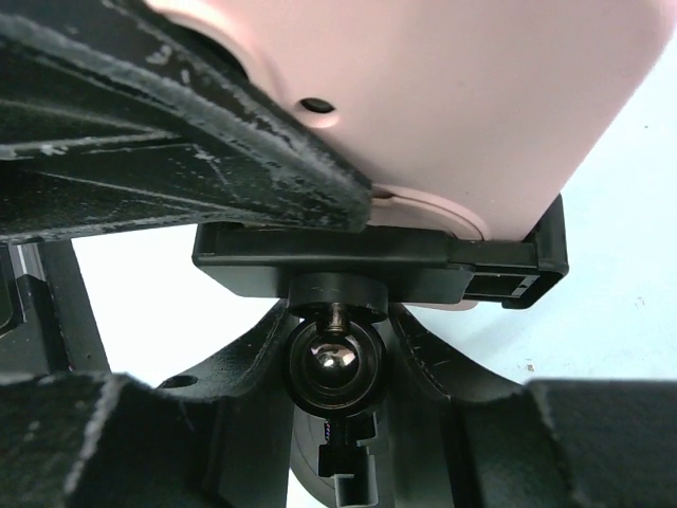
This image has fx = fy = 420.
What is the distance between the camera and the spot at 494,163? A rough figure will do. 3 inches.
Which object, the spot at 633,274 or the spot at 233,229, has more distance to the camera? The spot at 633,274.
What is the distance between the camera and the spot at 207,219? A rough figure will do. 3 inches.
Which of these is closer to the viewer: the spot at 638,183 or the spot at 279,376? The spot at 279,376.
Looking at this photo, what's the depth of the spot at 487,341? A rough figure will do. 11 inches.
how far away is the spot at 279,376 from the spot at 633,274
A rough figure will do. 11 inches.
